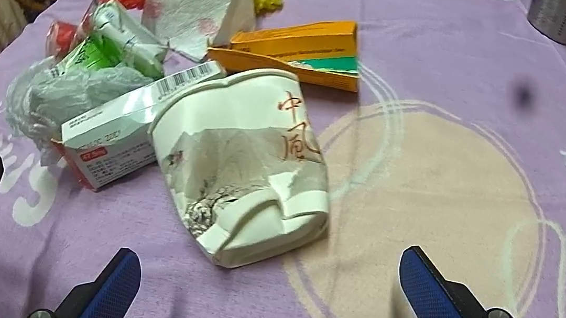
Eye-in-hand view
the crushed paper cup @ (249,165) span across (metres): 0.07
